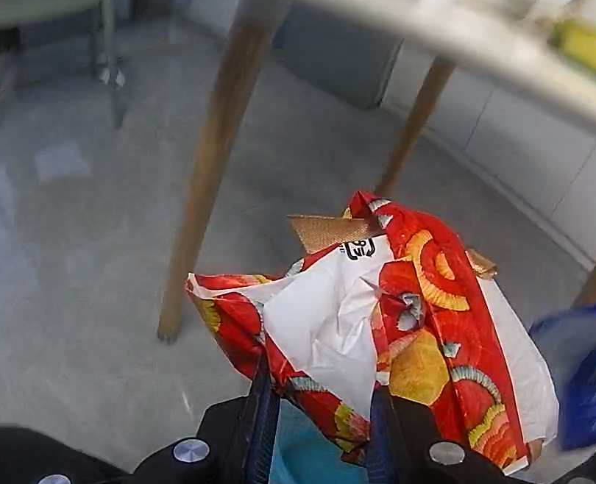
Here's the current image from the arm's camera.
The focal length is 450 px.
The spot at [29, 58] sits 1570 mm from the camera.
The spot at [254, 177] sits 1260 mm from the camera.
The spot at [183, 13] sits 2061 mm from the camera.
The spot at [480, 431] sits 109 mm from the camera.
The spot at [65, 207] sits 1035 mm from the camera.
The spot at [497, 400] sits 114 mm from the camera.
